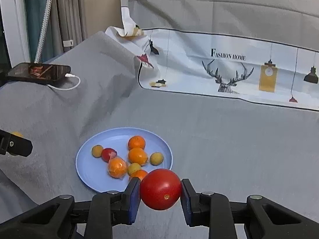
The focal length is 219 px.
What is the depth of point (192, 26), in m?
0.712
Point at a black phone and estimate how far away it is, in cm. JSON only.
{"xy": [39, 72], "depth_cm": 43.2}
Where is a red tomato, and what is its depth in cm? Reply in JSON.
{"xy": [160, 188], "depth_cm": 12.8}
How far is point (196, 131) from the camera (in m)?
0.557
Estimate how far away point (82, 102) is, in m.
0.485
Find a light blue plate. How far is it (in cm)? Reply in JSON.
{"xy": [93, 170], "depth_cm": 42.9}
